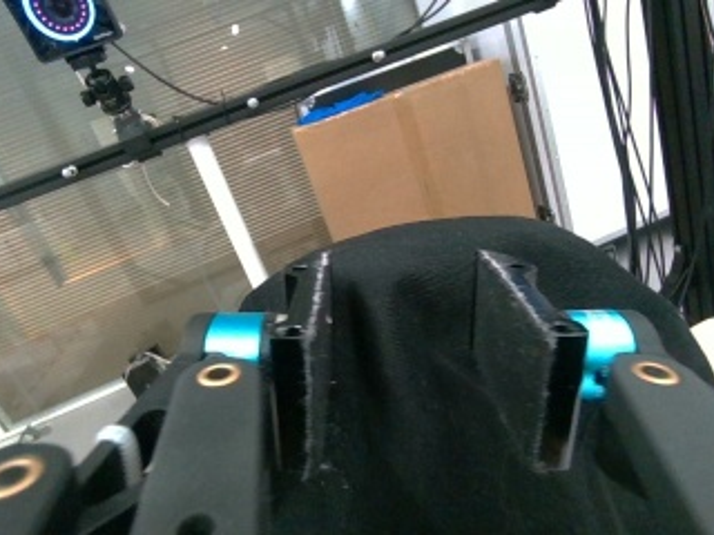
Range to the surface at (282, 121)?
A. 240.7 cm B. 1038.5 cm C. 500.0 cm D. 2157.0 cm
A
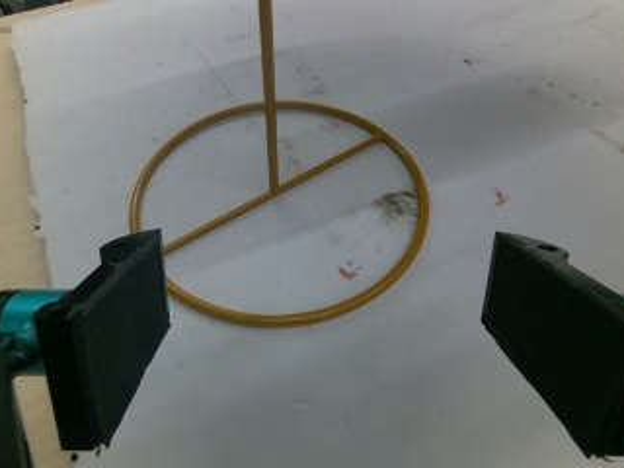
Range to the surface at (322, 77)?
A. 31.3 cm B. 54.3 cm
A
